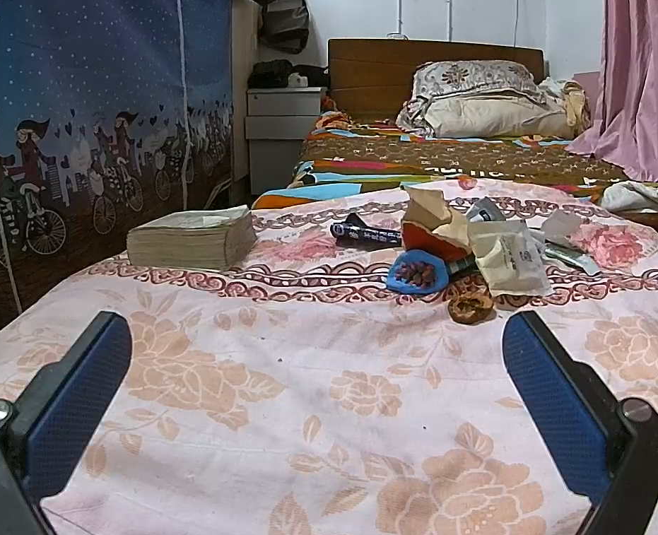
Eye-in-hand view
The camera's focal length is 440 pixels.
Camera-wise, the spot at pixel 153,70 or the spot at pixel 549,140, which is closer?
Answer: The spot at pixel 153,70.
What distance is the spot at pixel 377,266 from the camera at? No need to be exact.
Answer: 0.32m.
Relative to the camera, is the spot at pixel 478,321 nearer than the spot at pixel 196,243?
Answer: Yes.
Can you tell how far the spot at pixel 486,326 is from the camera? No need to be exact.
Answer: 0.25m.
